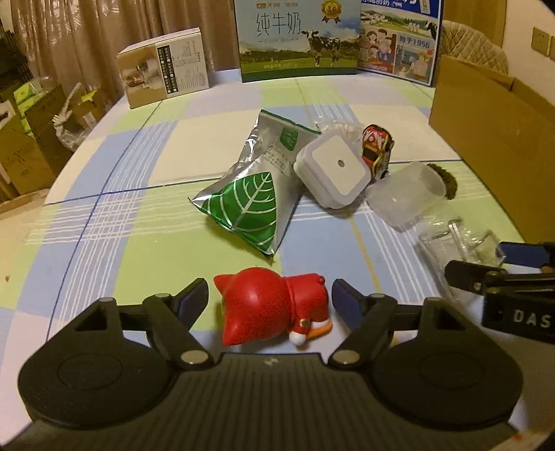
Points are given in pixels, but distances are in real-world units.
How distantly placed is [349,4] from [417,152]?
37.9 cm

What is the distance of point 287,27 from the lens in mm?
422

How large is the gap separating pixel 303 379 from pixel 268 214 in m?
0.168

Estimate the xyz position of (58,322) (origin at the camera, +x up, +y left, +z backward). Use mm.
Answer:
(-94, 196, -165)

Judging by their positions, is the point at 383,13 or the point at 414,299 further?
the point at 383,13

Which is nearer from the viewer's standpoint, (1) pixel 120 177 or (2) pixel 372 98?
(1) pixel 120 177

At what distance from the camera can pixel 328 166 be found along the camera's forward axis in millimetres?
222

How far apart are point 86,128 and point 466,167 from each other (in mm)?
1186

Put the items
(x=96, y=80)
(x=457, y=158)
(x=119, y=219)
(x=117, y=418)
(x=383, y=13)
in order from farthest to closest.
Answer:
(x=96, y=80) > (x=383, y=13) > (x=457, y=158) > (x=119, y=219) > (x=117, y=418)

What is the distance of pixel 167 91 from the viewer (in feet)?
1.535

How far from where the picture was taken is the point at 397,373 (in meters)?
0.050

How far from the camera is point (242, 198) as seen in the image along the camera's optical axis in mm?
214

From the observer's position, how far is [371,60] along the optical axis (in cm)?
52.2

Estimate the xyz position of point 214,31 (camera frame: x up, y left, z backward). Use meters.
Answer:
(1.024, 0.305, -1.106)

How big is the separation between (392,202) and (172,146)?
0.295m

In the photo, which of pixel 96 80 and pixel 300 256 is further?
pixel 96 80

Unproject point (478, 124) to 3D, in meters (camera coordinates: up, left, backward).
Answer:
(0.125, -0.269, -0.237)

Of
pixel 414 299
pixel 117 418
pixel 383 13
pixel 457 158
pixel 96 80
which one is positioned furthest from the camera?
pixel 96 80

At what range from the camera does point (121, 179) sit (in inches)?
11.85

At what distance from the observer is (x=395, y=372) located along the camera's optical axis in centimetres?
5.0

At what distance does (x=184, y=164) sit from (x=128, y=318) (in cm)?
25.5

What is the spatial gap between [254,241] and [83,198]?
0.255 meters

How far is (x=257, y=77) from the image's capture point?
0.497 metres
